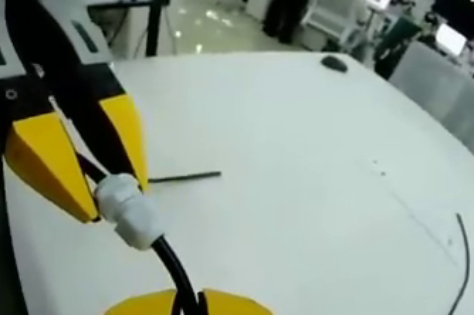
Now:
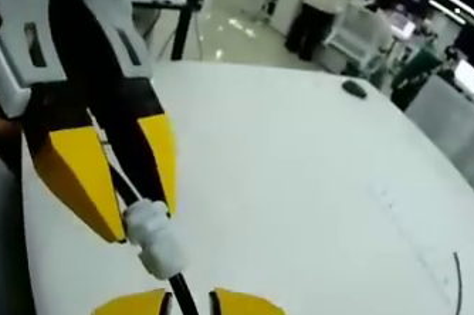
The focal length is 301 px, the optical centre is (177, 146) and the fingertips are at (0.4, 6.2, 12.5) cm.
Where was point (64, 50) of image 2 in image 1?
[22, 47]
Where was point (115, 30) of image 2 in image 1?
[71, 23]
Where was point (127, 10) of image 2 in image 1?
[82, 4]
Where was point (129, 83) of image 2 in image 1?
[87, 68]
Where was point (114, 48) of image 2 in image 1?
[70, 40]
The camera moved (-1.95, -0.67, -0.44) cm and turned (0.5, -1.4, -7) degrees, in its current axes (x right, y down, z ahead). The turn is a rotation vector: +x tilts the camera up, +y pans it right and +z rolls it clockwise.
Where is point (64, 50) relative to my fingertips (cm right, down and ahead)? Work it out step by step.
Same point in image 1: (22, 47)
Lens distortion: too large to triangulate
Estimated depth ≈ 13.9 cm
Right of the camera ≈ -5.7 cm
Down from the camera ≈ -4.8 cm
From the fingertips = (right, down, depth) - fingertips = (-5.7, -4.8, 13.9) - (0.4, 6.2, 12.5) = (-6.1, -11.0, 1.4) cm
Is that point where the fingertips would close? no
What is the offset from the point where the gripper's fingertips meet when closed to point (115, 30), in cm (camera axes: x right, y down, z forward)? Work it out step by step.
Same point in image 1: (71, 23)
Lens distortion: too large to triangulate
Estimated depth ≈ 13.9 cm
Right of the camera ≈ -3.1 cm
Down from the camera ≈ -5.7 cm
From the fingertips = (right, down, depth) - fingertips = (-3.1, -5.7, 13.9) - (0.4, 6.2, 12.5) = (-3.5, -11.9, 1.4) cm
Is that point where the fingertips would close? no
